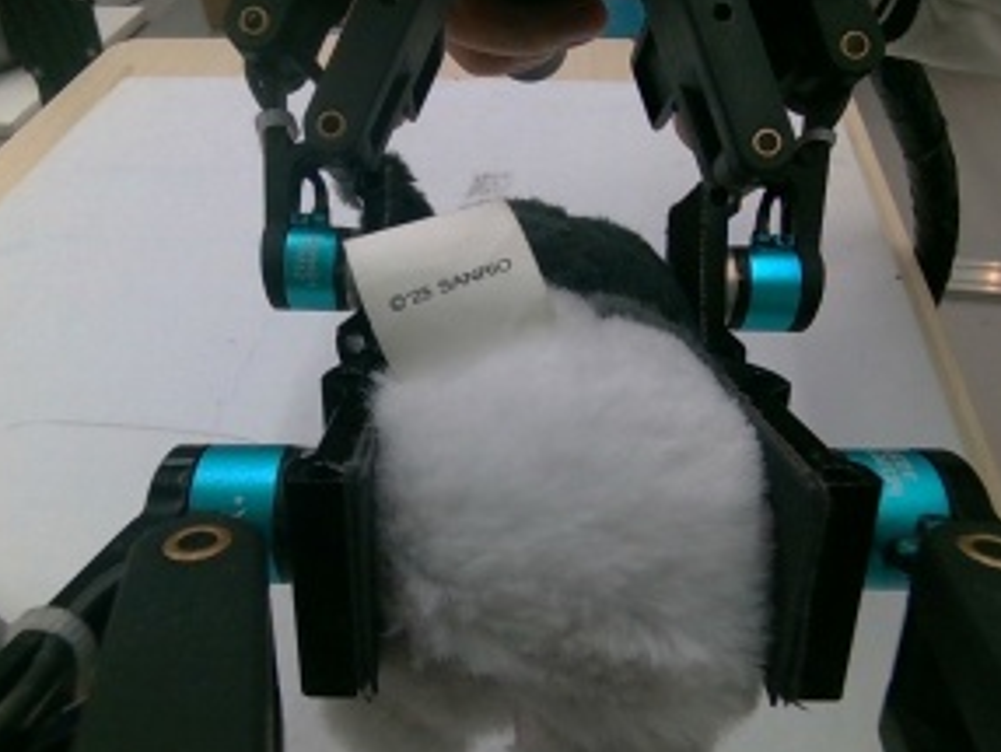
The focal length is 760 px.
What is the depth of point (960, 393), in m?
0.316
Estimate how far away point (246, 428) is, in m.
0.322
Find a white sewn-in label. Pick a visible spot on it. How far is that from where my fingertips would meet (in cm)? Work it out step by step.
Where the fingertips would meet: at (538, 427), depth ≈ 11.4 cm
White sewn-in label: at (449, 281), depth ≈ 9.0 cm
Forward = object depth − fingertip depth = 9.0 − 11.4 = -2.4 cm
Right of the fingertips ≈ -1.2 cm
Down from the fingertips ≈ -1.9 cm
Distance = √(forward² + right² + down²) = √((-2.4)² + (-1.2)² + (-1.9)²) = 3.3 cm
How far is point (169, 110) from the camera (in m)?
0.519
